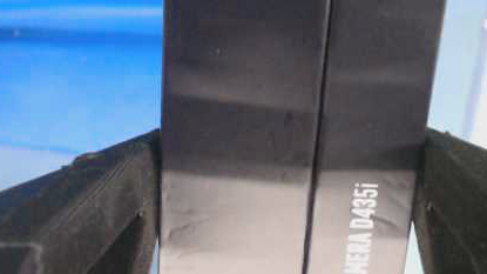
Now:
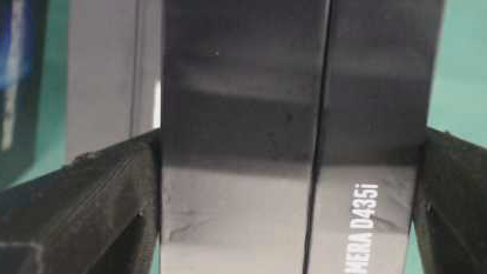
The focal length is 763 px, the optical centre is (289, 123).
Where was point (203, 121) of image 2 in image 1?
moved
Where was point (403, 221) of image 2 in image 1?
moved
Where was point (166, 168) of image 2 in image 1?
moved
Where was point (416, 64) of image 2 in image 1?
moved
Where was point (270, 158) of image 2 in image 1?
moved
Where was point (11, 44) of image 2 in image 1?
out of view
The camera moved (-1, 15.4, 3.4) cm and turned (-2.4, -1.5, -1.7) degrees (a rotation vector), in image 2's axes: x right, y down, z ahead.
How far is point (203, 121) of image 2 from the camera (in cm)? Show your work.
Match in image 1: it moved, so can't triangulate
Estimated depth ~ 14.3 cm
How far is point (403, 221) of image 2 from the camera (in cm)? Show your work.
Match in image 1: it moved, so can't triangulate
Estimated depth ~ 15.1 cm
